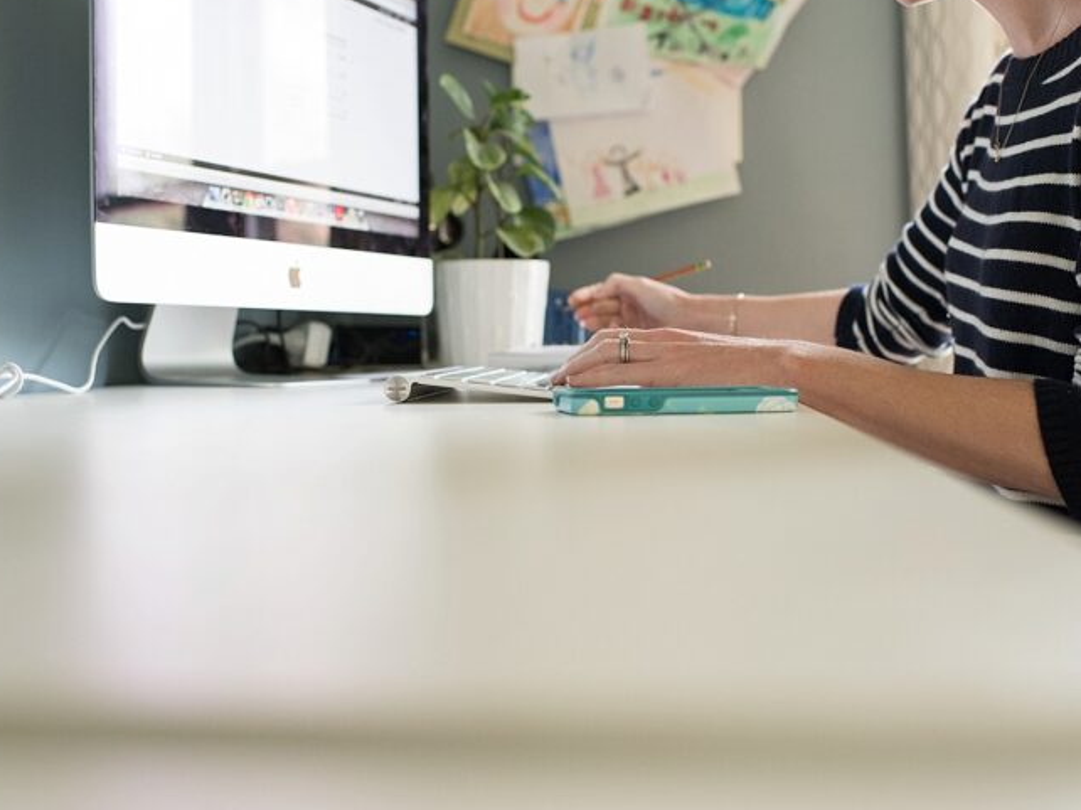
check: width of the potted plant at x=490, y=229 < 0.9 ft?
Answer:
yes
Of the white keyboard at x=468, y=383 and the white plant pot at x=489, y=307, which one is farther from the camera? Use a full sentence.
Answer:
Of the white plant pot at x=489, y=307 and the white keyboard at x=468, y=383, the camera is farther from the white plant pot.
